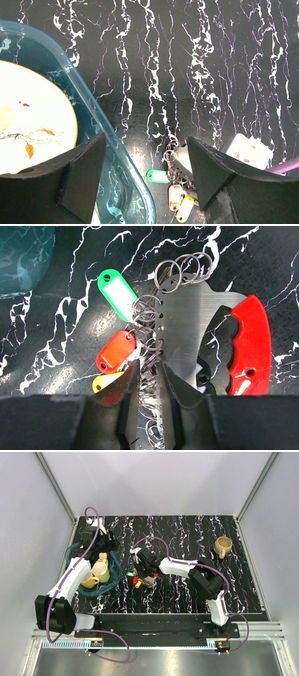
the camera and the white plate at [37, 116] more than 0.44 m apart?
Answer: No.
depth of the green tag at [157, 175]
Answer: Around 0.339 m.
What's the camera's distance to point [210, 69]?
Answer: Around 0.402 m.
Give the 3D distance separating the green tag at [157, 175] and point [19, 138].
Answer: Around 0.230 m.
